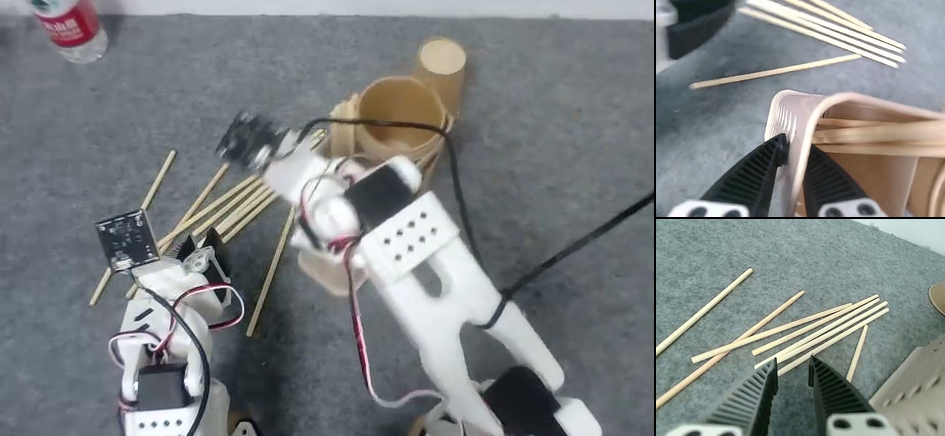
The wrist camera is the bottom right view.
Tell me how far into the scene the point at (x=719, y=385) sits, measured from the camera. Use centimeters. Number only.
15.1

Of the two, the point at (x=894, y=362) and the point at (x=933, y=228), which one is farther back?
point at (x=933, y=228)

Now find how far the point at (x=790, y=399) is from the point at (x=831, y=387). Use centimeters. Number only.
6.1

